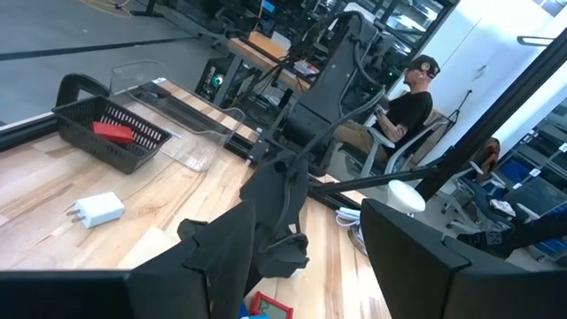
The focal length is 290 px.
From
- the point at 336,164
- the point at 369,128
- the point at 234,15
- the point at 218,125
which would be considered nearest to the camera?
the point at 218,125

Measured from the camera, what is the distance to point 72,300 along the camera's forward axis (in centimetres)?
3.5

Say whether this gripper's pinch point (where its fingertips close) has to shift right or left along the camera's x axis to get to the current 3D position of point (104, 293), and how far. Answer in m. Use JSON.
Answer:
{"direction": "left", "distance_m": 0.032}

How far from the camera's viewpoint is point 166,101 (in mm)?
734

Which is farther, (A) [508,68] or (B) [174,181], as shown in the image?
(A) [508,68]

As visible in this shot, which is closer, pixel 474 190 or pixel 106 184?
pixel 106 184

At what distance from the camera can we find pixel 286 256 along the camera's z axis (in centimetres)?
32.1

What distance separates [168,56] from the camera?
356.7 centimetres

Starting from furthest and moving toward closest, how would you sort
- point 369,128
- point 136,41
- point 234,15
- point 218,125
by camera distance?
1. point 234,15
2. point 136,41
3. point 369,128
4. point 218,125

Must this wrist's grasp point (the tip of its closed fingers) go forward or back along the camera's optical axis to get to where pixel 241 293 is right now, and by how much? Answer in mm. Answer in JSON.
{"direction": "back", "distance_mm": 23}

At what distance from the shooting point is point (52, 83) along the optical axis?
2.03 meters

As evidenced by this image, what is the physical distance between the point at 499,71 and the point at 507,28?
0.53 m

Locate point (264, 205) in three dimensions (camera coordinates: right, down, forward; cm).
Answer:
(-2.1, 4.2, 28.3)

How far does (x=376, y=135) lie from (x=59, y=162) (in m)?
2.14

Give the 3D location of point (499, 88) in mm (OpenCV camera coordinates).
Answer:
(2934, -1015, 3895)

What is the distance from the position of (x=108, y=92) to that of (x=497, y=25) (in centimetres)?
468.4

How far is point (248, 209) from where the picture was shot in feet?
0.32

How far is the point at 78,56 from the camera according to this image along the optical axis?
2.48 meters

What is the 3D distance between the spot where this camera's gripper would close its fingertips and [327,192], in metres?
0.66

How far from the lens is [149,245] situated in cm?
40.8

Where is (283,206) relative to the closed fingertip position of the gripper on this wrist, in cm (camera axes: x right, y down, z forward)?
(-1.2, 2.5, 17.2)

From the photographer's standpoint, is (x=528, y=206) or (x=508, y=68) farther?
(x=508, y=68)

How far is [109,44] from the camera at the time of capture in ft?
9.63

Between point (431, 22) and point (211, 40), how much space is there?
10.993ft

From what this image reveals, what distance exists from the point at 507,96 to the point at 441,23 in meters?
4.06

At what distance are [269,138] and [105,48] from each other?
3.29 metres

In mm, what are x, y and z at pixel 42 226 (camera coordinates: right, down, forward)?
(-301, 79, 351)
